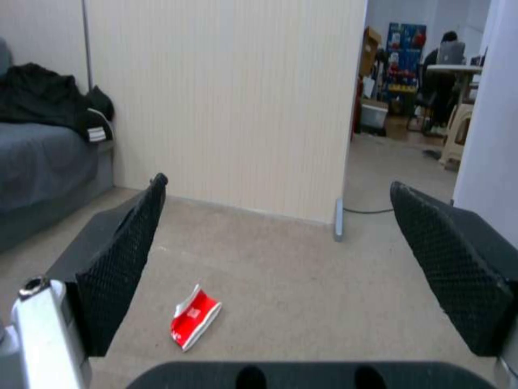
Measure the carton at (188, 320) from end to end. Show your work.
Physical span ≈ 15.1 cm
Edge pixels: (172, 340), (209, 296)
Span in pixels = √((209 − 172)² + (340 − 296)²) = 57 px
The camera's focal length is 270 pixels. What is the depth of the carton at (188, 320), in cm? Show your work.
Depth = focal length × physical span ÷ span in pixels = 270 × 15.1 ÷ 57 = 71.5 cm
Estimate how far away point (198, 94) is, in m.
1.298
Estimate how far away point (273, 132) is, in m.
1.286
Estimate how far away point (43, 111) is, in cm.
115.7
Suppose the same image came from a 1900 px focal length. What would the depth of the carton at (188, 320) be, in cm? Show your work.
Depth = focal length × physical span ÷ span in pixels = 1900 × 15.1 ÷ 57 = 503.3 cm
